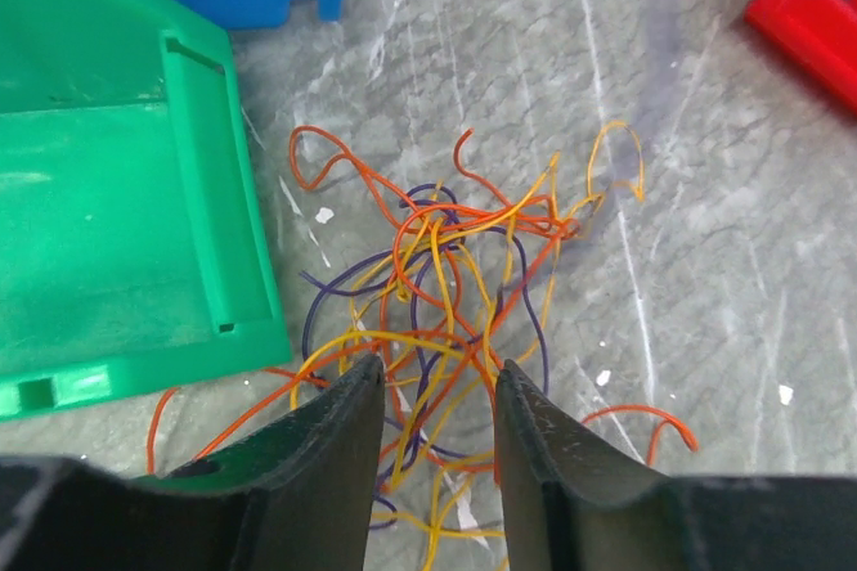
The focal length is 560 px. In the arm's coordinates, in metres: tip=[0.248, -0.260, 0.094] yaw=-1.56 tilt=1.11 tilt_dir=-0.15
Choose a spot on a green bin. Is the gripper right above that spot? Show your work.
Green bin: pixel (98, 293)
Going straight down, the gripper lands at: (386, 383)
Offset right in the picture ≈ -0.106 m
Offset up in the picture ≈ 0.028 m
Picture right, in the arm's axes = (cos(yaw), sin(yaw)) = (cos(-1.56), sin(-1.56)) = (0.011, -1.000)
Picture up, in the arm's axes = (-sin(yaw), cos(yaw)) = (1.000, 0.011)
Move = offset right × picture right + offset up × picture up = -0.106 × (0.011, -1.000) + 0.028 × (1.000, 0.011) = (0.027, 0.106) m
New position = tip + move = (0.248, -0.260) + (0.027, 0.106) = (0.275, -0.154) m
Length of the move = √(0.027² + 0.106²) = 0.109 m
Lined up (within 0.02 m)? 0.109 ≥ 0.02, so no
